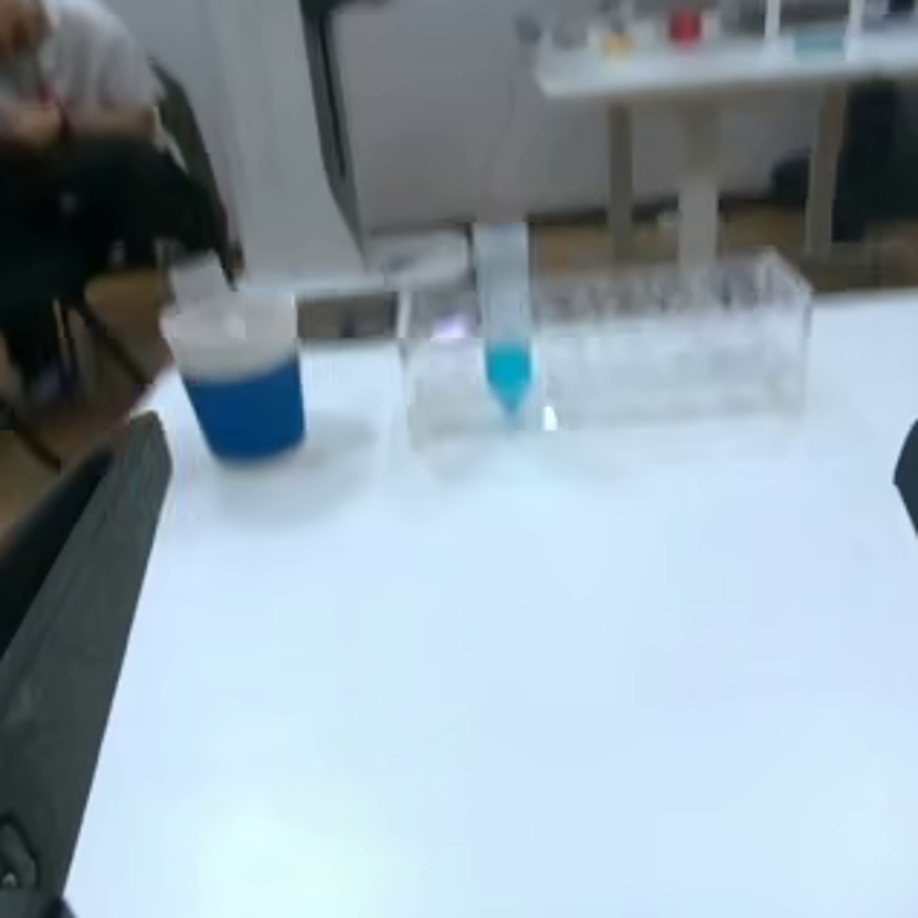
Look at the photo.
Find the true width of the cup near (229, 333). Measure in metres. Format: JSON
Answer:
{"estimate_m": 0.063}
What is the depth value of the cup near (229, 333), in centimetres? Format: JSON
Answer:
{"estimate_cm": 50.4}
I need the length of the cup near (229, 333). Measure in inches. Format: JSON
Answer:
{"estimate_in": 3.8}
